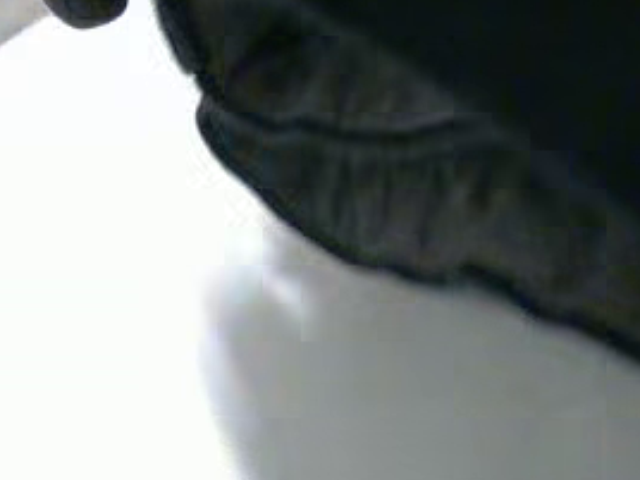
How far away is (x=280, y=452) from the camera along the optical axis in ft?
0.579

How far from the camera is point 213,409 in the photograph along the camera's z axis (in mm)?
196

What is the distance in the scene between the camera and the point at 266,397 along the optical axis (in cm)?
19.1

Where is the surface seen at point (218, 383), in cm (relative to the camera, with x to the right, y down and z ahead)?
(-2.1, 3.0, 20.2)

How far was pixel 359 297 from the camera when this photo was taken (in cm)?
20.1

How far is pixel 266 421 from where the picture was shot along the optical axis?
7.28 inches

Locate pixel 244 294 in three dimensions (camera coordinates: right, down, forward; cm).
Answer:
(-1.7, 1.3, 22.3)

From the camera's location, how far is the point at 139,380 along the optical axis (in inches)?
8.53

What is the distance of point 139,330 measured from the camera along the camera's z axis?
9.22 inches

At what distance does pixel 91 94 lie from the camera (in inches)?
16.34

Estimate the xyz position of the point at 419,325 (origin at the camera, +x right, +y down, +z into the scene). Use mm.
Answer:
(20, 17, 185)

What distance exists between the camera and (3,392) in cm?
24.4

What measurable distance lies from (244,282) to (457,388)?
0.075m
